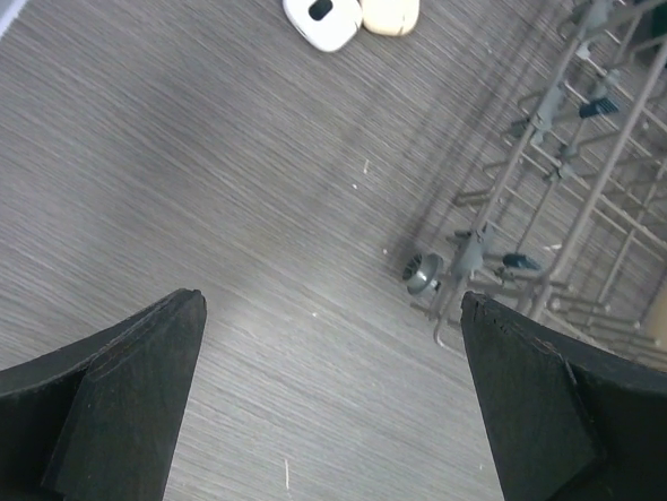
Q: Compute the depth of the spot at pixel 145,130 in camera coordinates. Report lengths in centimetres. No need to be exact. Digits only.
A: 30
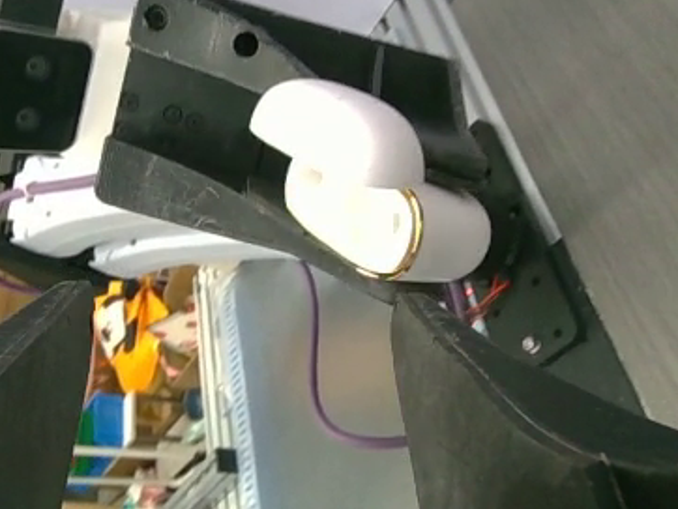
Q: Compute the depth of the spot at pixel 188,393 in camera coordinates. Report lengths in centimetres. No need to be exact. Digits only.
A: 267
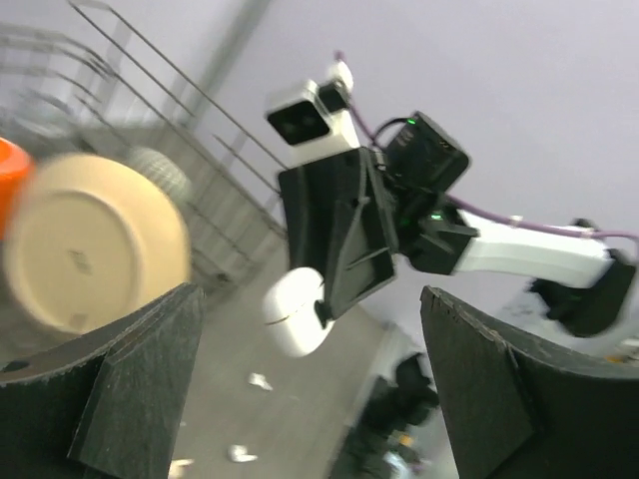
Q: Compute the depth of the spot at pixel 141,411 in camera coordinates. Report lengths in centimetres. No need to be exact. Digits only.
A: 10
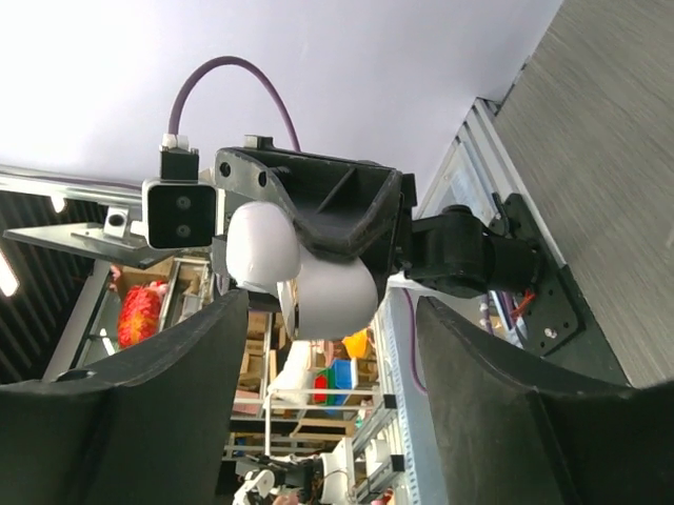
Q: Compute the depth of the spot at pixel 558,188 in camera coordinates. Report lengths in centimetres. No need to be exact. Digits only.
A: 45
